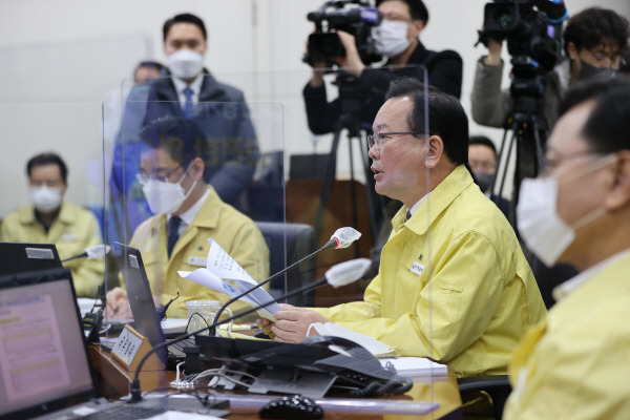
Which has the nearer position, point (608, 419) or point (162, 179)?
point (608, 419)

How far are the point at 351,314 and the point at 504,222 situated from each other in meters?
0.47

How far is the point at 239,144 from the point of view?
3016mm

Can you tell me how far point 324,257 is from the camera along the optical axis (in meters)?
2.31

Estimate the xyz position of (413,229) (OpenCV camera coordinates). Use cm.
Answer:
(23, 5, 194)

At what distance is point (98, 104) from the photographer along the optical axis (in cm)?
468

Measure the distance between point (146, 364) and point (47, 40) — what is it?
4.34 metres

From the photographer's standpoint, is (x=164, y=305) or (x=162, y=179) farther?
(x=162, y=179)

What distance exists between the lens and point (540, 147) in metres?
3.08

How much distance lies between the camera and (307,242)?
2.47 meters

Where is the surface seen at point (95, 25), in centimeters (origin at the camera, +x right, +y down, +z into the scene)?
(-148, -124, 552)

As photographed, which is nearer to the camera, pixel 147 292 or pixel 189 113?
pixel 147 292

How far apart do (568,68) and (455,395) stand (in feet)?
6.59

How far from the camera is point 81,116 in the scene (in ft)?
15.5

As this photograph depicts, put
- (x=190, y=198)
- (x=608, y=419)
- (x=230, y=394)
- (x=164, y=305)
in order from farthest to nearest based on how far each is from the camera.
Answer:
(x=190, y=198) > (x=164, y=305) > (x=230, y=394) > (x=608, y=419)

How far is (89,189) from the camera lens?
4.36 meters

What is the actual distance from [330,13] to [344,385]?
6.70 ft

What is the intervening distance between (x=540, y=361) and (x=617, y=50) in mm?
2264

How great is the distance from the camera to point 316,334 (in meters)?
1.76

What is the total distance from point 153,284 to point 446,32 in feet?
10.7

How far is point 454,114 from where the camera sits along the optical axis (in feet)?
6.67

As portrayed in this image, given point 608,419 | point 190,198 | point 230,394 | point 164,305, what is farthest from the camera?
point 190,198

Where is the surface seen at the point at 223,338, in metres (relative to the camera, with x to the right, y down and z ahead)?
(-0.19, 0.26, 1.66)
